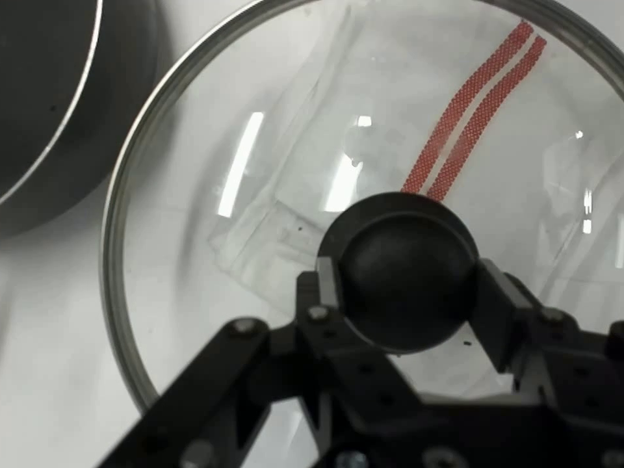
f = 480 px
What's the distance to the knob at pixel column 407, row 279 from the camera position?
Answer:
Roughly 6.0 inches
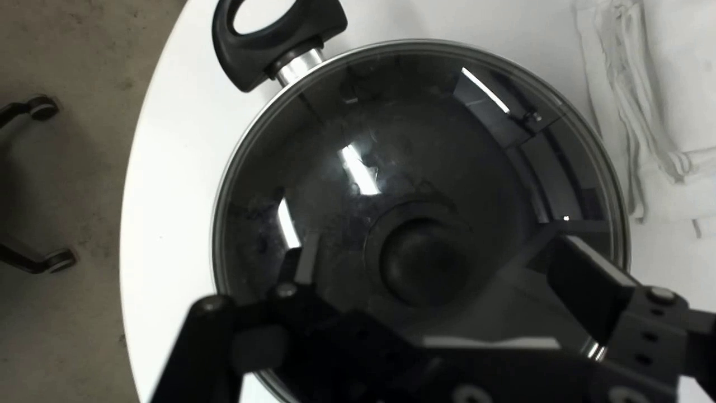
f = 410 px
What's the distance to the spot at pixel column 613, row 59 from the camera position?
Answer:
Roughly 12.9 inches
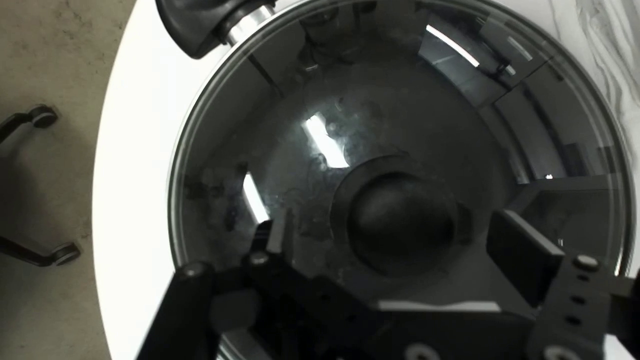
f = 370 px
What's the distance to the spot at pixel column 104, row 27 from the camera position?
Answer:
Roughly 44.4 inches
